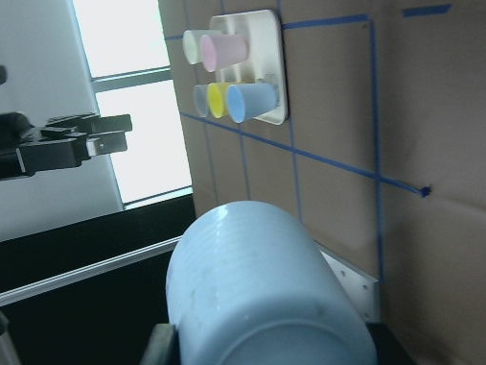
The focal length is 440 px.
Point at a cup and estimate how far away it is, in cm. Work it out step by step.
Location: (223, 50)
Edges: (202, 53), (248, 49)
Size in pixels = sqrt((248 - 202)^2 + (53 - 49)^2) = 46 px
Real size: about 10.1 cm
Distance from the camera = focal length * real size / size in pixels = 440 * 10.1 / 46 = 96.6 cm
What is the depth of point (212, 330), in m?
0.118
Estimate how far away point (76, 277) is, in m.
1.480
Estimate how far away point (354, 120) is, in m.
0.713
